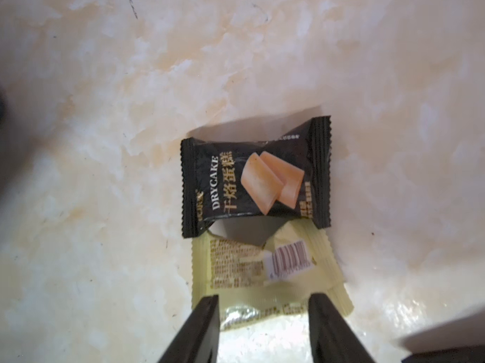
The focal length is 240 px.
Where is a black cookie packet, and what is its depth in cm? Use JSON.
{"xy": [248, 179], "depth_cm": 12.5}
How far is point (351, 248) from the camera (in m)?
0.133
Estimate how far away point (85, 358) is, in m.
0.175
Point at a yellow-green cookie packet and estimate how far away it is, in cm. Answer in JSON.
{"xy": [264, 282], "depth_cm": 11.1}
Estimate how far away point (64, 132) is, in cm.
17.6
